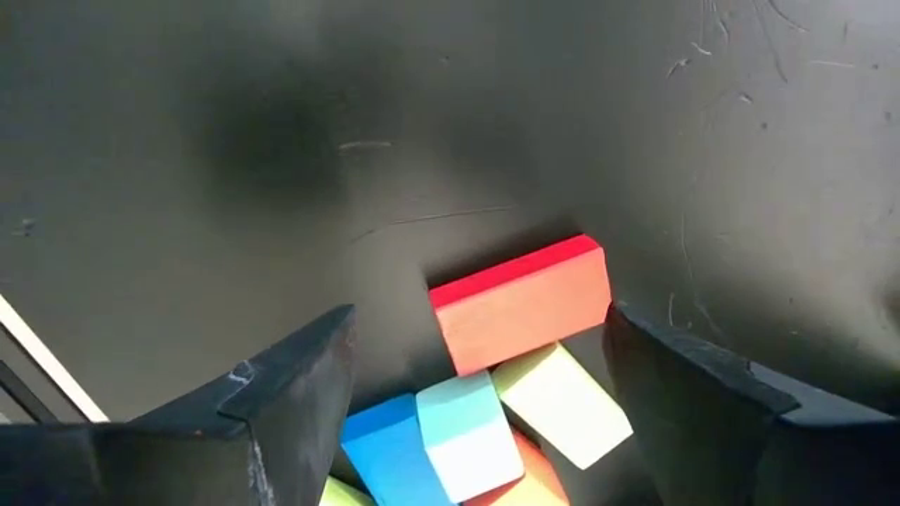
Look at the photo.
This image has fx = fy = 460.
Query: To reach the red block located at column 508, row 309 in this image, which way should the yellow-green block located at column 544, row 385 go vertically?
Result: up
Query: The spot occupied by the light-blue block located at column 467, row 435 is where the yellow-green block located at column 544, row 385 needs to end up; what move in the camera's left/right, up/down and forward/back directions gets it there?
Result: left by 29 mm; down by 13 mm; back by 15 mm
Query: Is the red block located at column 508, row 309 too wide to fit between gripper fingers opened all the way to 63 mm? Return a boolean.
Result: false
